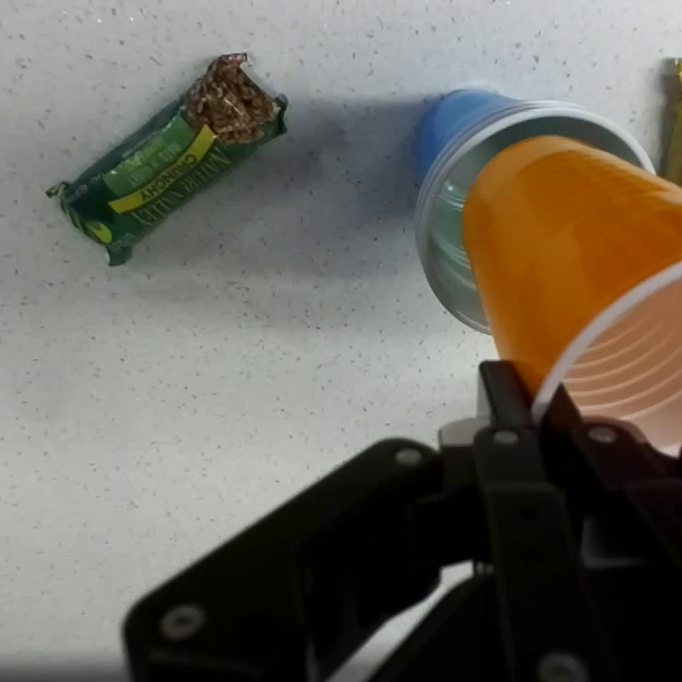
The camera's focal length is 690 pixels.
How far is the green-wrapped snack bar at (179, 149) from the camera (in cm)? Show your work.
Actual size ≈ 12.0 cm
Edge pixels: (80, 230), (260, 85)
Size in the image = sqrt((260 - 80)^2 + (230 - 85)^2) = 231 px
Depth = focal length * actual size / size in the image = 690 * 12.0 / 231 = 35.8 cm
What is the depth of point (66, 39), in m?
0.330
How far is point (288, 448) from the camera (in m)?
0.468
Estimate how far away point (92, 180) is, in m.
0.345
